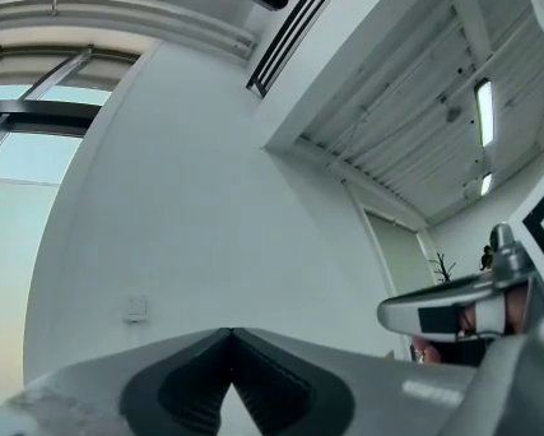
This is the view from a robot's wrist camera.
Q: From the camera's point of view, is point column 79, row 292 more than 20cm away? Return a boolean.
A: True
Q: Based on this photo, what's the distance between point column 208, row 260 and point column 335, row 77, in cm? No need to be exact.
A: 129cm
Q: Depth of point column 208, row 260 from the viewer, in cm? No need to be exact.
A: 76cm
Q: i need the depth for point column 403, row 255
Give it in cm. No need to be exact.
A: 267cm
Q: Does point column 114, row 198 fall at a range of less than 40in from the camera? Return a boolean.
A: True
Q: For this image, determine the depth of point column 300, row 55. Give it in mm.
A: 1173mm
